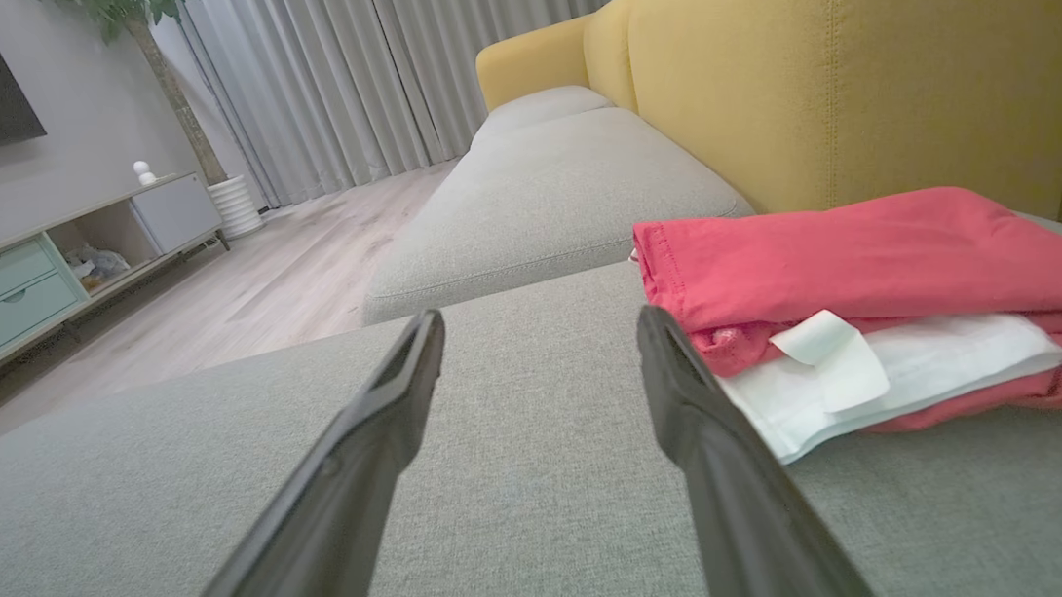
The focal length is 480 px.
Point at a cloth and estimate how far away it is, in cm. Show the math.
Location: (951, 354)
Opposite edges: (880, 331), (907, 413)
Apparent span = sqrt((907 - 880)^2 + (413 - 331)^2) = 86 px
Real span ≈ 3.6 cm
Distance = focal length * real span / apparent span = 480 * 3.6 / 86 = 20.1 cm
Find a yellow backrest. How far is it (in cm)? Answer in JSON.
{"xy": [856, 48], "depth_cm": 47.4}
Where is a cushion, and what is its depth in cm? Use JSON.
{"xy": [527, 218], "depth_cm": 67.4}
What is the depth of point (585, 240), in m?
0.606
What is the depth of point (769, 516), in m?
0.061
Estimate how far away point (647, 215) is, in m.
0.607
